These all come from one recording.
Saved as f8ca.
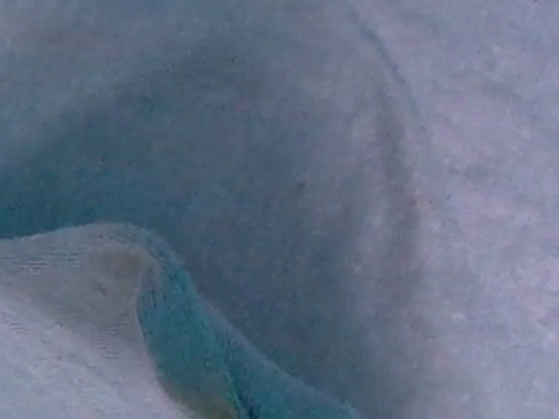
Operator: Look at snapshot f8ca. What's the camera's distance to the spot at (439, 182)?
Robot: Roughly 8.1 inches.
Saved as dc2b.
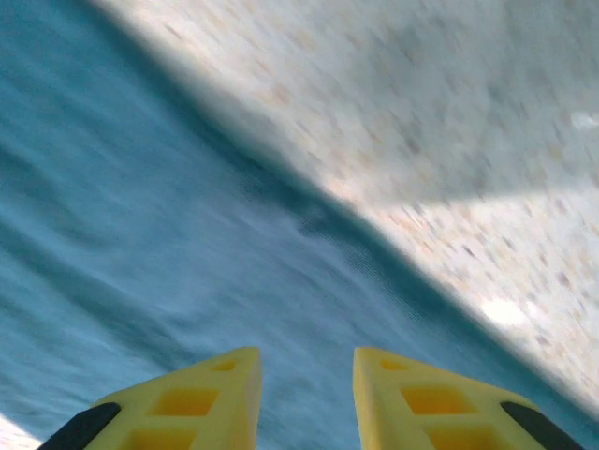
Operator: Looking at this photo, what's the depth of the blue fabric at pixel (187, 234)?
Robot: Roughly 5.6 inches.
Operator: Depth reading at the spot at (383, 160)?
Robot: Roughly 4.5 inches.
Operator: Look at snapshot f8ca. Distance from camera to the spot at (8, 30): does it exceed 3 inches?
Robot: Yep.
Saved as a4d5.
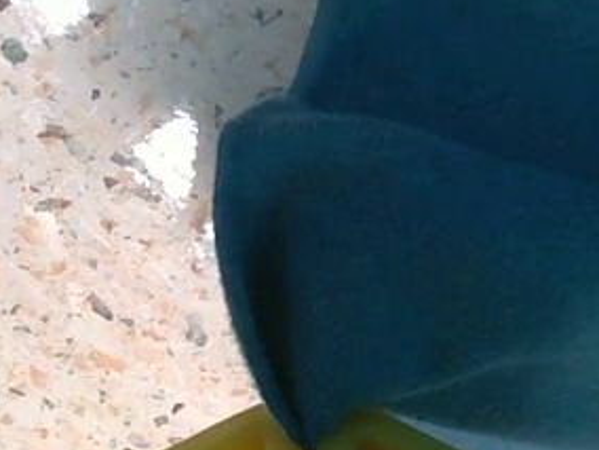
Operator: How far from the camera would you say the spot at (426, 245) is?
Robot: Roughly 4.2 inches.
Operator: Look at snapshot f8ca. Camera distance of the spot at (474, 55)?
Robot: Roughly 8.1 inches.
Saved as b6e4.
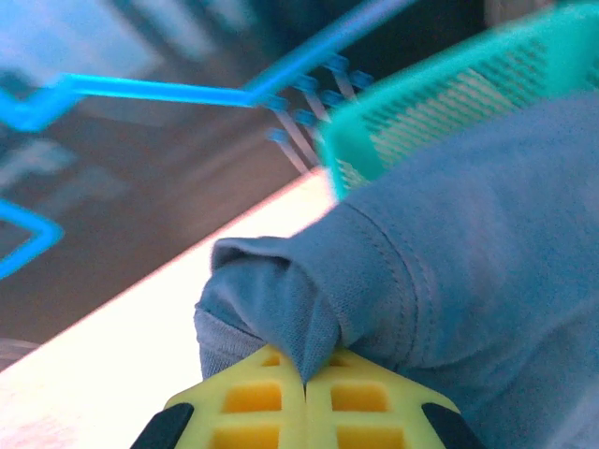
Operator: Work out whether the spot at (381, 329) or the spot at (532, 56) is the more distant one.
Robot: The spot at (532, 56).
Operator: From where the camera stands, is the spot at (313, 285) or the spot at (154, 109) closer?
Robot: The spot at (313, 285).
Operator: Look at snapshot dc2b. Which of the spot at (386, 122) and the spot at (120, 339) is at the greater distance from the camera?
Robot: The spot at (120, 339).
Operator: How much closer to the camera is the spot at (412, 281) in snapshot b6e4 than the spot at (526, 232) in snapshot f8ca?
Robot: 4.8 inches.
